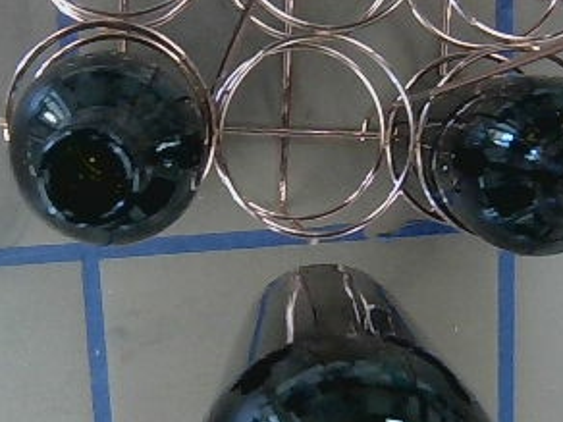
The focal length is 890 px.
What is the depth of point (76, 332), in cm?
49.3
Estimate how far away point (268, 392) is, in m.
0.187
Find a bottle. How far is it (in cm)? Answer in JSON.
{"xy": [107, 130], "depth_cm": 23.0}
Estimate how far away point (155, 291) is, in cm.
49.5
